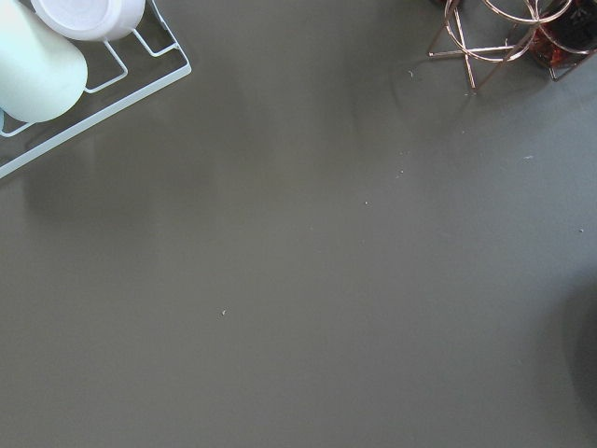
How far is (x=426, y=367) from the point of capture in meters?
0.402

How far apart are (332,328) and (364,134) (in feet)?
0.631

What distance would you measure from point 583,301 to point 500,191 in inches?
5.18

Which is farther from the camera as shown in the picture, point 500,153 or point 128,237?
point 500,153

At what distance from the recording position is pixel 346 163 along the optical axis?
1.411 feet

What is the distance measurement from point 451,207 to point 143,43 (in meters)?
0.337

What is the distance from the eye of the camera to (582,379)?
40.6 cm

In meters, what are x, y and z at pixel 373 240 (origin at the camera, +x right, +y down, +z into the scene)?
(0.072, 0.013, 0.419)

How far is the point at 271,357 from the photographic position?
1.304ft

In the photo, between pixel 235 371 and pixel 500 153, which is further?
pixel 500 153

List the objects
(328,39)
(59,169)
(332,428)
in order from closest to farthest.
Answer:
(332,428) < (59,169) < (328,39)

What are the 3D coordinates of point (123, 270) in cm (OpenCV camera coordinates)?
(-16.3, 4.1, 40.4)

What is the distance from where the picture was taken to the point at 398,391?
15.64 inches

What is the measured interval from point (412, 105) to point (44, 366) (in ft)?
1.404

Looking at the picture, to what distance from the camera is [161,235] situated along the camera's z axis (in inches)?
16.18

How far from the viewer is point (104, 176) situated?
41.8 cm

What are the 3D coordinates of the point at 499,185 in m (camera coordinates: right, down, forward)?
(0.200, -0.041, 0.433)

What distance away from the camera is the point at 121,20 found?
12.25 inches

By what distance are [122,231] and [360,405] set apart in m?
0.273

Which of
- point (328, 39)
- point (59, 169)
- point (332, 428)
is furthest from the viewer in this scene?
point (328, 39)

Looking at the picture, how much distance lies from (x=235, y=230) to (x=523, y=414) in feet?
1.043

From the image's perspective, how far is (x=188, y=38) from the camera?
44.4 cm

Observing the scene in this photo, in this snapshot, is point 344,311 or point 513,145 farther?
point 513,145
